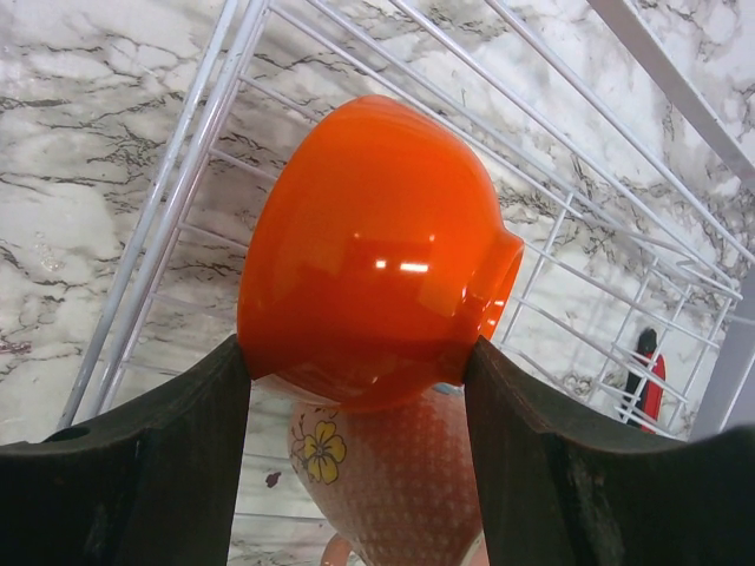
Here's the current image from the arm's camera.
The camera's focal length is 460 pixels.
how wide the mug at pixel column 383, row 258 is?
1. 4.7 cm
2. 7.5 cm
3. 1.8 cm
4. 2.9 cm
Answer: 2. 7.5 cm
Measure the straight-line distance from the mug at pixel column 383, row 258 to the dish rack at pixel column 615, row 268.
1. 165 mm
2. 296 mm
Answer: 2. 296 mm
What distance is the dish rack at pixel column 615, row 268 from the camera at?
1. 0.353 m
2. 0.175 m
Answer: 1. 0.353 m
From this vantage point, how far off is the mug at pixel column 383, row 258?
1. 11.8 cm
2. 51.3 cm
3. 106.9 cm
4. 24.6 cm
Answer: 1. 11.8 cm
